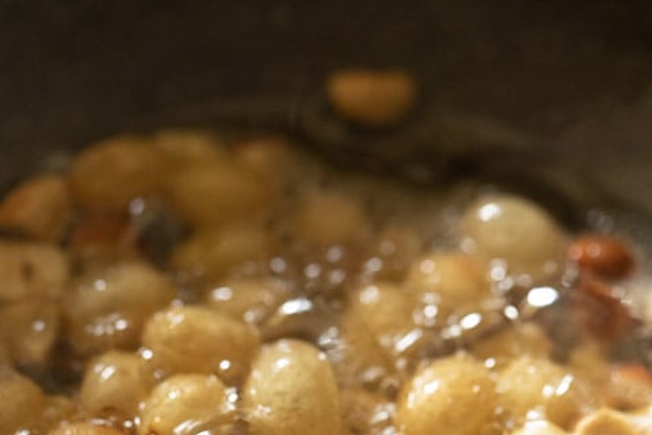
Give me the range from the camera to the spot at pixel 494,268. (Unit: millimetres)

254 millimetres

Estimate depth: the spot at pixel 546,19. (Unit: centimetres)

27.1 centimetres

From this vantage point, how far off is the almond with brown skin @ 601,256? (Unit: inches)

10.0 inches

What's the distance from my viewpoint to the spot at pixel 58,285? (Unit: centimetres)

24.7 centimetres

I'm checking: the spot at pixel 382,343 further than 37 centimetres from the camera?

no

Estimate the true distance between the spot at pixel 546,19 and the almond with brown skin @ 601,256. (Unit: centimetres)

4.4 centimetres

